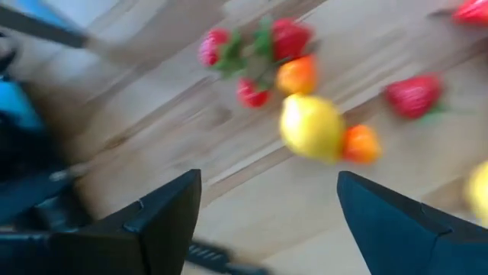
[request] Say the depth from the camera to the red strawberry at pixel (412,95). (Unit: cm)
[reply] 17.7 cm
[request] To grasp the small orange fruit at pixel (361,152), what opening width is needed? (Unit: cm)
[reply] 2.5 cm
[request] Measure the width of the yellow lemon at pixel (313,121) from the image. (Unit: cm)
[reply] 4.9 cm
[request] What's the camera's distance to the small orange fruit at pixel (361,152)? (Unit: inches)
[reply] 7.4 in
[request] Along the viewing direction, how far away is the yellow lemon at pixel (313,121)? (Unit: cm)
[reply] 17.7 cm
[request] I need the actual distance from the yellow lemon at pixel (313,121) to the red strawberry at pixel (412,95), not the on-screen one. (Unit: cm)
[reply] 7.5 cm
